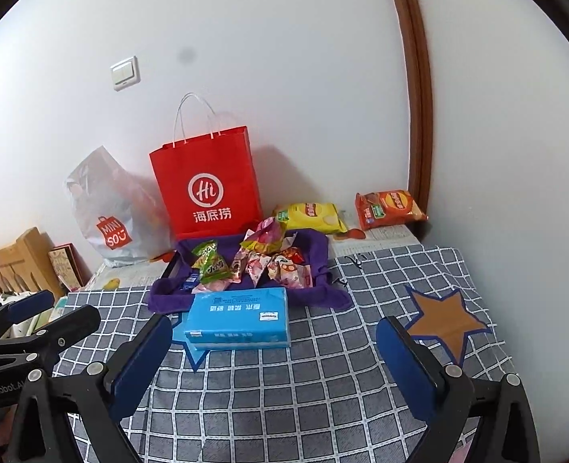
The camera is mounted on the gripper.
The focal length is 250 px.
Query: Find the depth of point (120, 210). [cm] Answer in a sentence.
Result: Point (120, 210) appears at a camera distance of 50 cm.
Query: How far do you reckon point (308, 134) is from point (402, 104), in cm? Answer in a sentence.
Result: Taking depth into account, point (308, 134) and point (402, 104) are 30 cm apart.
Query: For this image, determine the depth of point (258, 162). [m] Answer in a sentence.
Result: The estimated depth of point (258, 162) from the camera is 0.66 m.
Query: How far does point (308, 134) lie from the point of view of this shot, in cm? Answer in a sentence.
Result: The depth of point (308, 134) is 63 cm.
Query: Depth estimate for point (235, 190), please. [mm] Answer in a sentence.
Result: The camera is separated from point (235, 190) by 545 mm.
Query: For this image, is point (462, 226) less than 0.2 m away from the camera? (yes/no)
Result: no
